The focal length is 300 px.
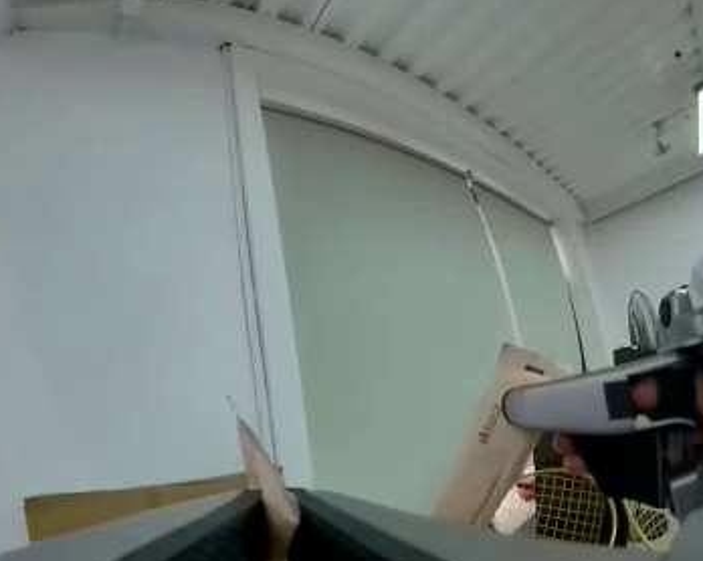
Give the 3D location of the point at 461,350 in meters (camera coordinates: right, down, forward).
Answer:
(0.575, 0.339, 1.560)

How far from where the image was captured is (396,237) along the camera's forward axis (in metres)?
1.589

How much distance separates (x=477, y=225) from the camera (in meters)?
2.187

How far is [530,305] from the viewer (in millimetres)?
2248

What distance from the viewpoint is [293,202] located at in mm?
1284

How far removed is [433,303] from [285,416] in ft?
3.365

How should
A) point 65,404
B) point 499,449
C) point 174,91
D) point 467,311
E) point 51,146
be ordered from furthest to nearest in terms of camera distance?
point 467,311, point 174,91, point 51,146, point 65,404, point 499,449

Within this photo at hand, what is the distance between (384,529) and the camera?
0.069 meters

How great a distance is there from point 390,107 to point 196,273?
1.700m

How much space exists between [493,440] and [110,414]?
0.714 meters

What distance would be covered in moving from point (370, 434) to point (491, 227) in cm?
184.5

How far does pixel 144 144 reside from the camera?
2.615ft

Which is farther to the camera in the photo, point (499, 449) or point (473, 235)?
point (473, 235)

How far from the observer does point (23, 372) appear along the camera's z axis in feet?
1.281

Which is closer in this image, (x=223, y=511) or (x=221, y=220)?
(x=223, y=511)

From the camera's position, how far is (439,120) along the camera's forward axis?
2130 millimetres

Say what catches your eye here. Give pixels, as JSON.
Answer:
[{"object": "toothbrush", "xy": [259, 481]}]

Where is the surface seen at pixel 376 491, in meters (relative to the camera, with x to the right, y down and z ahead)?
(0.131, 0.769, 0.978)
